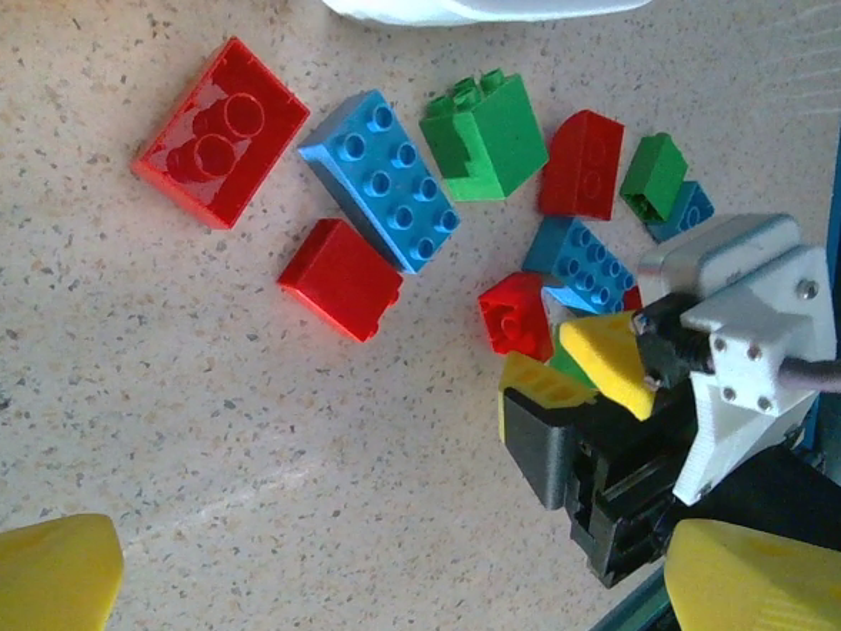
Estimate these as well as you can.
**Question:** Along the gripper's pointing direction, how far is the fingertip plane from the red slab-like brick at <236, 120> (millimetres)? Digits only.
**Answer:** 113

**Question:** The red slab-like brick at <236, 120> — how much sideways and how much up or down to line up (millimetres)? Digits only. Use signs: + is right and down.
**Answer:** -48, -56

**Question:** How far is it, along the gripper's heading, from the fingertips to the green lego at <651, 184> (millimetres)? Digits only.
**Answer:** 253

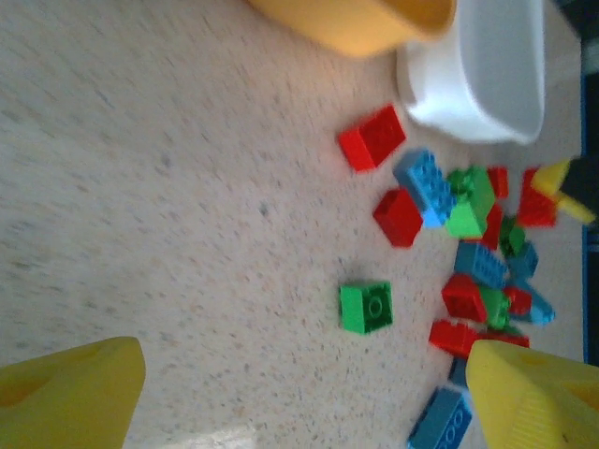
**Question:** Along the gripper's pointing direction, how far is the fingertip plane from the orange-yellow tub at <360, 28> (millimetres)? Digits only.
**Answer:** 181

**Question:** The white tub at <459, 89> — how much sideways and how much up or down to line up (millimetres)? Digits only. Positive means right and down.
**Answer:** 111, -41

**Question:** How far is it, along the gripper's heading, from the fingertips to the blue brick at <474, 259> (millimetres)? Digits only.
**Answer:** 230

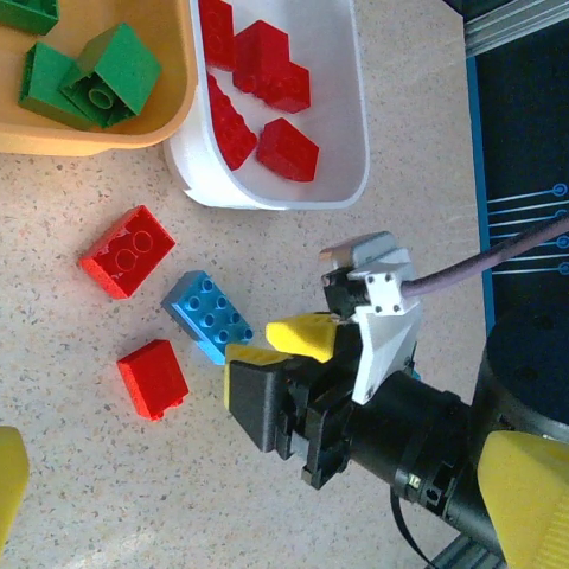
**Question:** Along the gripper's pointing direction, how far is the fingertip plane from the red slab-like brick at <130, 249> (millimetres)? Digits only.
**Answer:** 179

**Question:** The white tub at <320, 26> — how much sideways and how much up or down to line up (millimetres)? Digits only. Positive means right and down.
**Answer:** 53, -90

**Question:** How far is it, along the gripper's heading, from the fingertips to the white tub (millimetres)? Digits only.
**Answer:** 359

